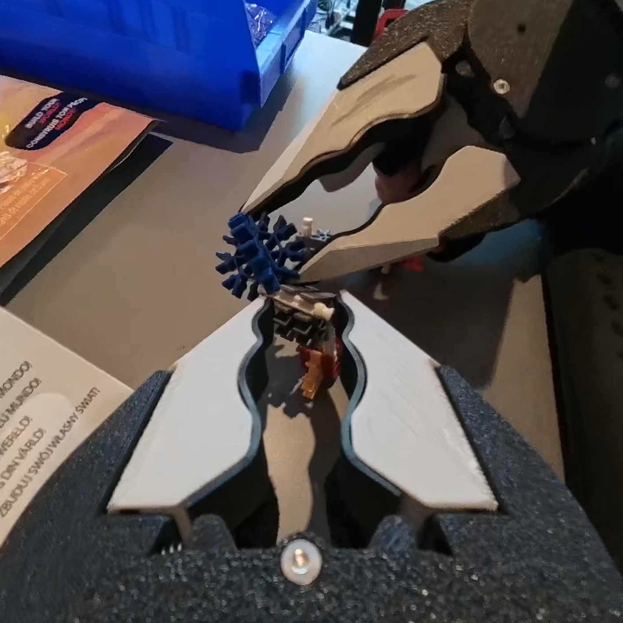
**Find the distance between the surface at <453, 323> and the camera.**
23.2 cm

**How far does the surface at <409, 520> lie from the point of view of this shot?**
6.0 cm

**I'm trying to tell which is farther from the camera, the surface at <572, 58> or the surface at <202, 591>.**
The surface at <572, 58>

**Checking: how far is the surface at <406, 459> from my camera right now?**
6.9 cm

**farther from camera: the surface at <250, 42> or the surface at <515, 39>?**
The surface at <250, 42>

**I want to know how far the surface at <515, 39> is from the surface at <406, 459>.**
16.9 cm

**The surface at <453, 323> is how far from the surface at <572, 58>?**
13.7 cm

